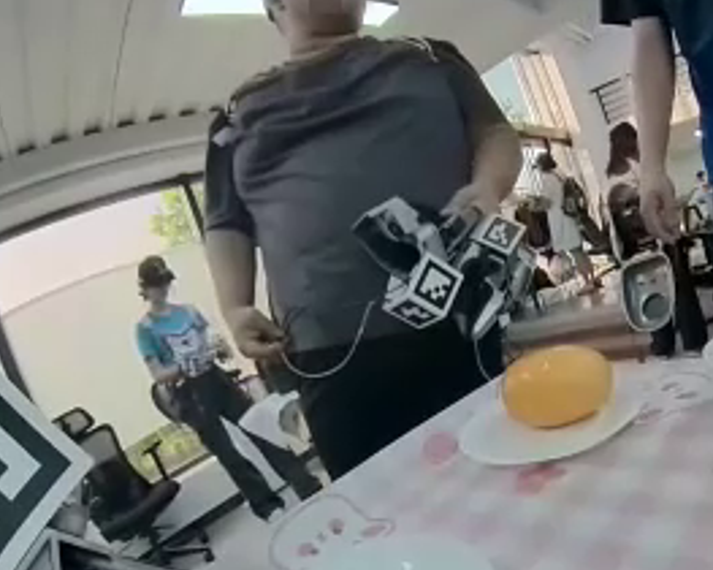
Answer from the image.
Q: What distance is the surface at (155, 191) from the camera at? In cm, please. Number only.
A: 362.6
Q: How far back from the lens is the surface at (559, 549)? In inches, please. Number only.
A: 6.0
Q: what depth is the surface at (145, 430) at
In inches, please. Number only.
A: 121.3
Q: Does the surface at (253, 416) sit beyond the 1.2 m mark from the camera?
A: yes
